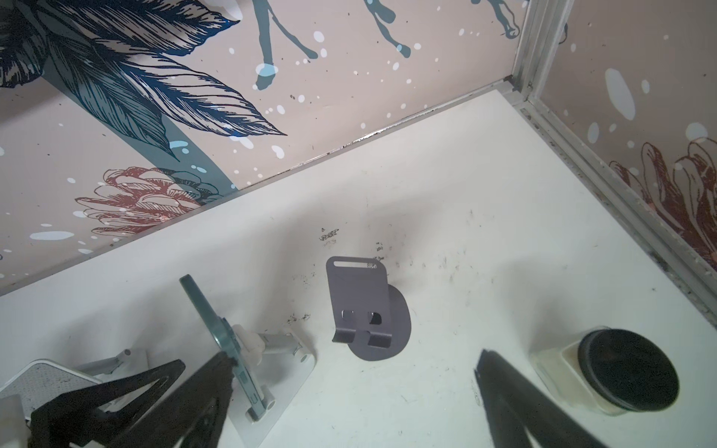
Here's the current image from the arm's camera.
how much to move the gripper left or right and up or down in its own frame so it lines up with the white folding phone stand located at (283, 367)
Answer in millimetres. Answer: left 89, then down 194
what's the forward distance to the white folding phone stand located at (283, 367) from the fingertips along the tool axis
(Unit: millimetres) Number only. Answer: 134
